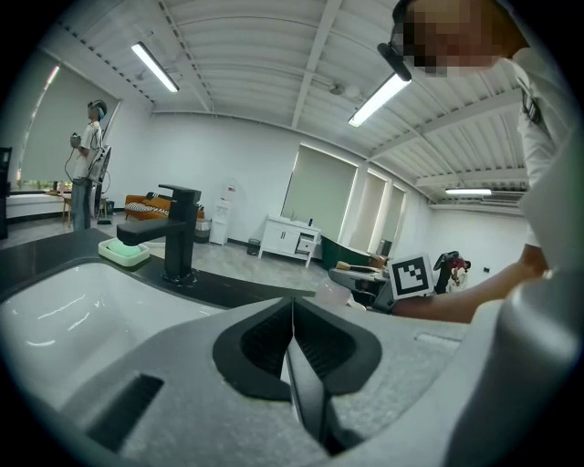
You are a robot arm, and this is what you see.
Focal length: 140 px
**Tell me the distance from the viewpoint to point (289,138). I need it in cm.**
280.3 cm

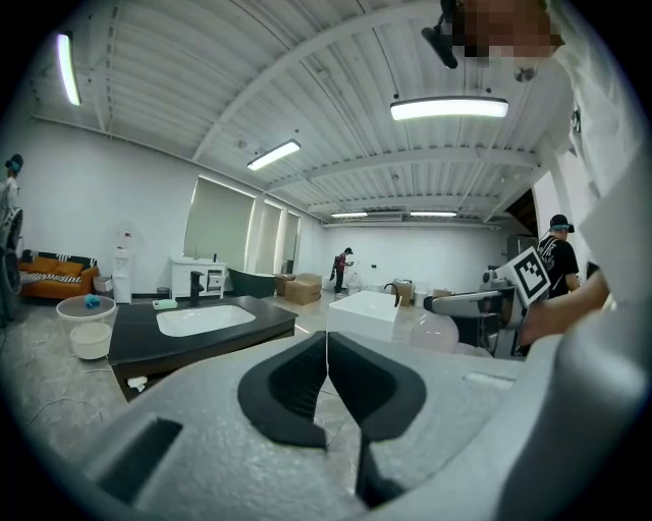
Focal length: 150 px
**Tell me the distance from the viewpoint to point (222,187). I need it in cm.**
307.6 cm

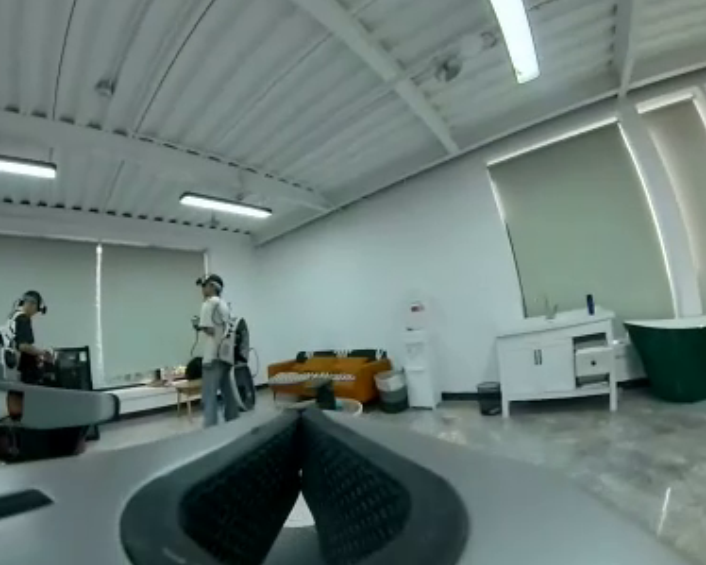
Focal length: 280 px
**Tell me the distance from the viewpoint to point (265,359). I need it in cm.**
499.9 cm

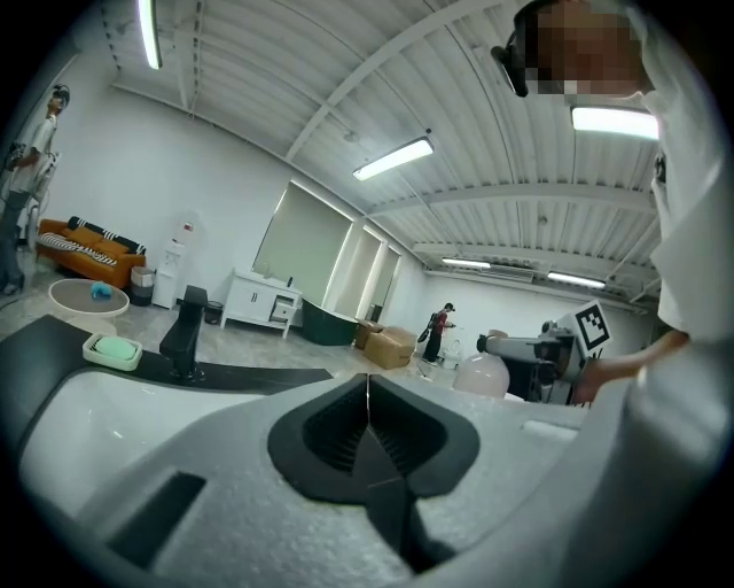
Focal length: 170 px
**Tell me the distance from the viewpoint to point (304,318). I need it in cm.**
296.2 cm

